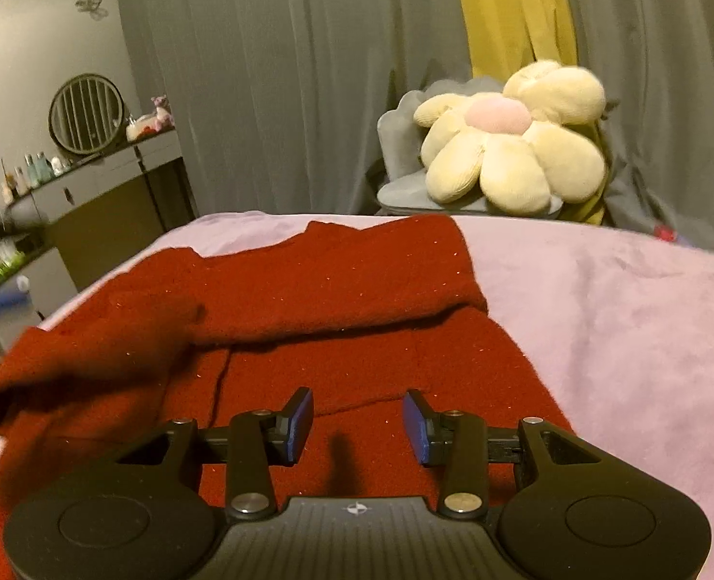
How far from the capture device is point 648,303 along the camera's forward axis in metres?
0.247

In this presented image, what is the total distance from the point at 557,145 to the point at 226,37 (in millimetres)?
1211

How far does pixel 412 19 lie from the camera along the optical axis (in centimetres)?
89.8

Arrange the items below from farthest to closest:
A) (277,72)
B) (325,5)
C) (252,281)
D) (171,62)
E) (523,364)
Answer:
1. (171,62)
2. (277,72)
3. (325,5)
4. (252,281)
5. (523,364)

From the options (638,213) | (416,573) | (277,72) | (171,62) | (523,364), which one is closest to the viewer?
(416,573)

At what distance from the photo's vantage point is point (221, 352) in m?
0.272

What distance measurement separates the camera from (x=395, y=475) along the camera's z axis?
15.9cm

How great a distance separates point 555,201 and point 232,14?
4.182 ft

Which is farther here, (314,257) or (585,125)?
(585,125)

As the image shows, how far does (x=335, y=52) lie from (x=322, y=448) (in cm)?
116.6

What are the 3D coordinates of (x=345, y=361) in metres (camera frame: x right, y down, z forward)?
(-0.007, 0.047, 0.235)

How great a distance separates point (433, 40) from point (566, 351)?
1119 mm

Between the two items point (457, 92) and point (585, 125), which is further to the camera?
point (457, 92)

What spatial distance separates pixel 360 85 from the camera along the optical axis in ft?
3.298

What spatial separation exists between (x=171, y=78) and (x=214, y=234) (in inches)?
51.57

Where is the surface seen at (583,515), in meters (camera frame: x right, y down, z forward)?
(0.039, 0.038, 0.044)

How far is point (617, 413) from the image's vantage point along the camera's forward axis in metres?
0.169

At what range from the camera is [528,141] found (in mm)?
674

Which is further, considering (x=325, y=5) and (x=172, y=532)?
(x=325, y=5)

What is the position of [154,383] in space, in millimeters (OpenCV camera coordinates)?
(-158, 70, 241)

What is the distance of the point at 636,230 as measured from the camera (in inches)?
29.66

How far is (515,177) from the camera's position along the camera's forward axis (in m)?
0.634

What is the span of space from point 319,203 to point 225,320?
1071mm
